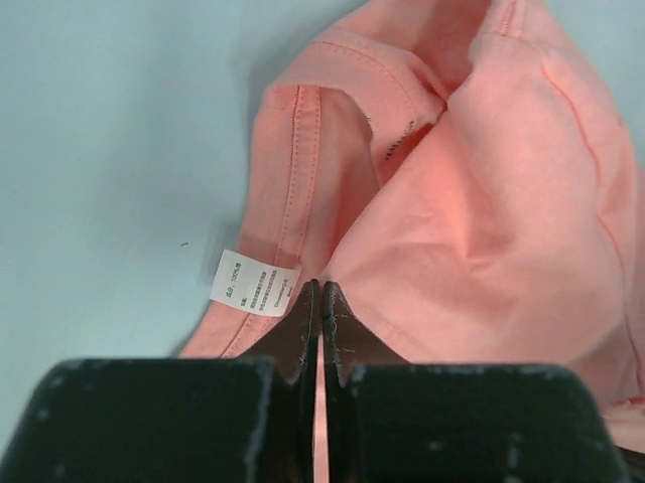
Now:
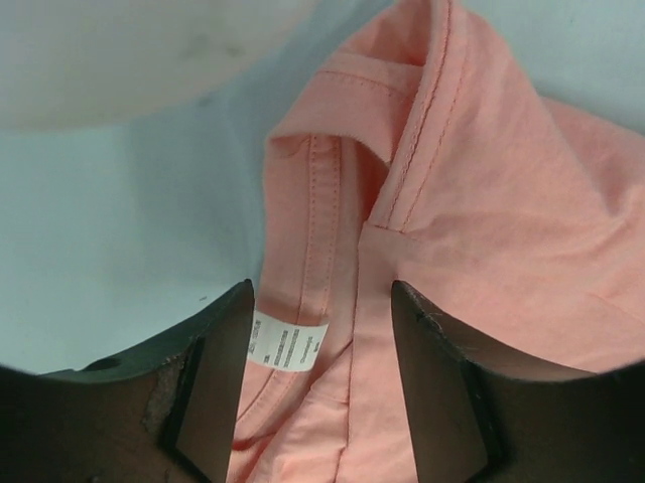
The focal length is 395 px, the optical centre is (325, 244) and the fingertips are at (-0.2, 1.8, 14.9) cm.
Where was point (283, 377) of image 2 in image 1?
[256, 324]
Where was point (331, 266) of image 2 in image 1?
[308, 211]
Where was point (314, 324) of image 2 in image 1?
[290, 266]
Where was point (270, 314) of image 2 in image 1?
[250, 255]
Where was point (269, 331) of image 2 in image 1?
[248, 273]
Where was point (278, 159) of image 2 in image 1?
[269, 111]
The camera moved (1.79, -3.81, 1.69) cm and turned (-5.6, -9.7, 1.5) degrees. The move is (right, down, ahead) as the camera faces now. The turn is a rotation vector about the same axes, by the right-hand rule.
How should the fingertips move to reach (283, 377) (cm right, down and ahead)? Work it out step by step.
Match in image 1: (256, 324)
Lens distortion: small
Without the rotation = (256, 324) rotated by (5.6, 9.7, -1.5) degrees = (326, 284)
Disparity in y = 284 - 377 = -93 px
Pixels from centre = 284 - 244 = 40 px
Depth = (focal length * move down - pixels from centre * move ahead) / disparity = (395 * (-3.81) - 40 * 1.69) / (-93) = (-1504.95 - 67.6) / (-93) = -1572.55 / (-93) = 16.9 cm
Right of the camera = (x - centre x) * depth / focal length = (283 - 325) * 16.9 / 395 = -1.8 cm
Down from the camera = (y - centre y) * depth / focal length = (377 - 244) * 16.9 / 395 = 5.7 cm
Offset = (right, down, depth) - fingertips = (-1.8, 5.7, 16.9) - (-0.2, 1.8, 14.9) = (-1.6, 3.9, 2.0) cm
Would the fingertips close on that exact spot? no
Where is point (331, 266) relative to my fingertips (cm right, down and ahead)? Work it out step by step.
Match in image 1: (308, 211)
Lens distortion: small
Without the rotation = (308, 211) rotated by (5.6, 9.7, -1.5) degrees = (374, 171)
Disparity in y = 171 - 266 = -95 px
Pixels from centre = 171 - 244 = -73 px
Depth = (focal length * move down - pixels from centre * move ahead) / disparity = (395 * (-3.81) - (-73) * 1.69) / (-95) = (-1504.95 - (-123.37)) / (-95) = -1381.58 / (-95) = 14.5 cm
Right of the camera = (x - centre x) * depth / focal length = (331 - 325) * 14.5 / 395 = 0.2 cm
Down from the camera = (y - centre y) * depth / focal length = (266 - 244) * 14.5 / 395 = 0.8 cm
Offset = (right, down, depth) - fingertips = (0.2, 0.8, 14.5) - (-0.2, 1.8, 14.9) = (0.4, -1.0, -0.4) cm
Would the fingertips close on that exact spot? yes
